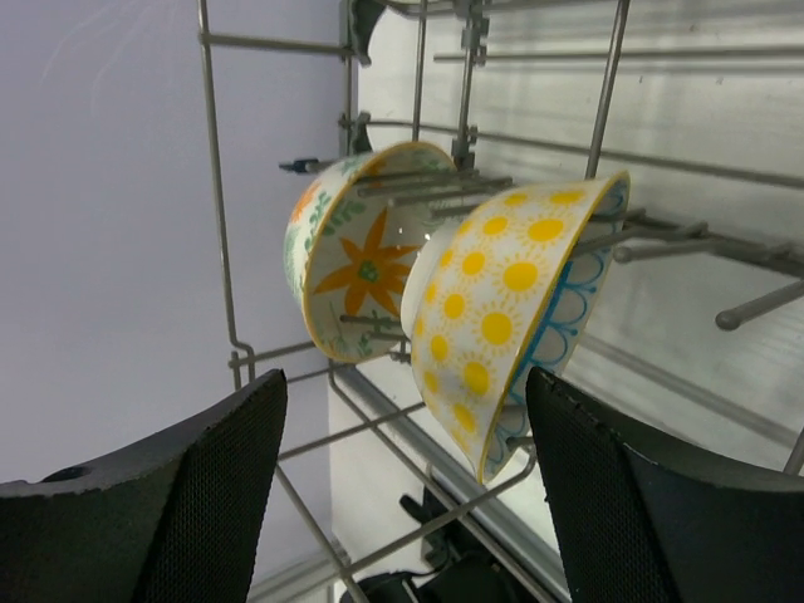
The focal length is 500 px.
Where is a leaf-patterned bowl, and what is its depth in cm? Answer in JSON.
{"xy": [353, 245], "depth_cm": 28.0}
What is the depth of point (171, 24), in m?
0.375
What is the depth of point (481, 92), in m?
0.299
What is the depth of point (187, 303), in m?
0.467
